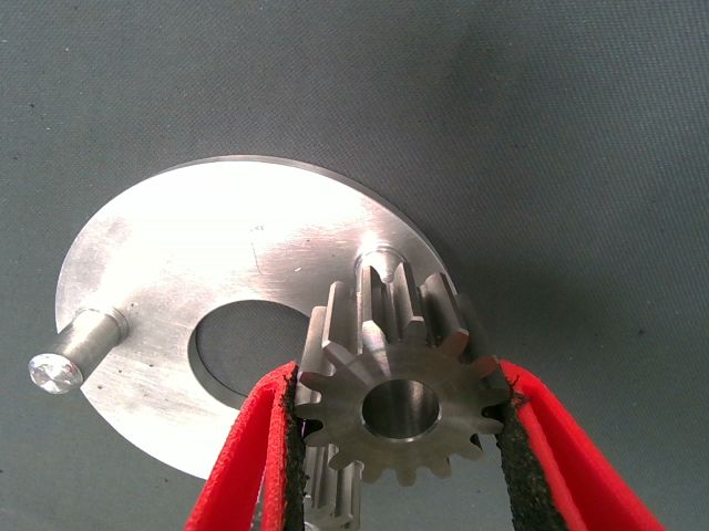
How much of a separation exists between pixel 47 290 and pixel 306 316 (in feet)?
0.279

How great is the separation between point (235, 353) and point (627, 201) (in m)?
0.134

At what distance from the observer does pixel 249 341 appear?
0.147 m

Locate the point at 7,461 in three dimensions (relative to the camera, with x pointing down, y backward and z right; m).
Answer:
(0.079, -0.176, -0.147)

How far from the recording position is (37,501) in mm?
188

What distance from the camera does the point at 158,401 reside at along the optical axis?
0.496ft

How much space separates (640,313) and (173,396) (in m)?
0.163

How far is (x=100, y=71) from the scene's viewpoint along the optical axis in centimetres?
10.8

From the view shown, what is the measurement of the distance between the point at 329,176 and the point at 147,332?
7.8 cm

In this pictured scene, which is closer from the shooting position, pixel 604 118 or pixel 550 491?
pixel 550 491

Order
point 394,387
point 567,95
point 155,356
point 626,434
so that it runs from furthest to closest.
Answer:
point 626,434 → point 155,356 → point 567,95 → point 394,387

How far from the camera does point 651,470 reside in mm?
178

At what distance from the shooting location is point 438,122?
0.113 m

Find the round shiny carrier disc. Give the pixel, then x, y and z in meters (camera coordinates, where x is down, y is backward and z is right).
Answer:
(223, 245), at (-0.008, -0.122, -0.039)

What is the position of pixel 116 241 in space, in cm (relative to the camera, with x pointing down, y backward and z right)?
(-0.9, -12.2, -6.9)

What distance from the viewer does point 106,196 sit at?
123 millimetres

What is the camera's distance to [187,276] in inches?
4.99

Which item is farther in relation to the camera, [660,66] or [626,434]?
[626,434]
